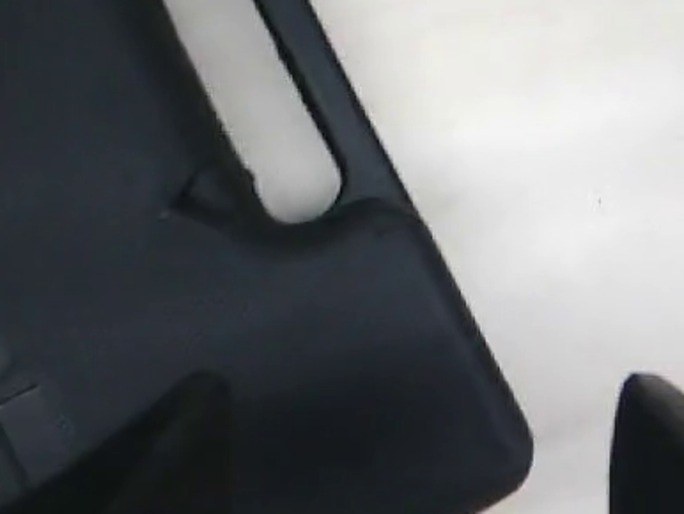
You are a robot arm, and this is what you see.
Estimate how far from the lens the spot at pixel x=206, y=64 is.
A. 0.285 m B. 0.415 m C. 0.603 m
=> A
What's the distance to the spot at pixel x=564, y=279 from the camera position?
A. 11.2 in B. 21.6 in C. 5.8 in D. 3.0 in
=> A
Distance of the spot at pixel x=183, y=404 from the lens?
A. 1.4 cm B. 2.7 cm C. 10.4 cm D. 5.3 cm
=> C
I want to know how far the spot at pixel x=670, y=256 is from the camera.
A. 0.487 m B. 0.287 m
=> B
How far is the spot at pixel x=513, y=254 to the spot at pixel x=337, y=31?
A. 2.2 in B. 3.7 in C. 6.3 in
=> B
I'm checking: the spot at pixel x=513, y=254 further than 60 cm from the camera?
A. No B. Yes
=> A
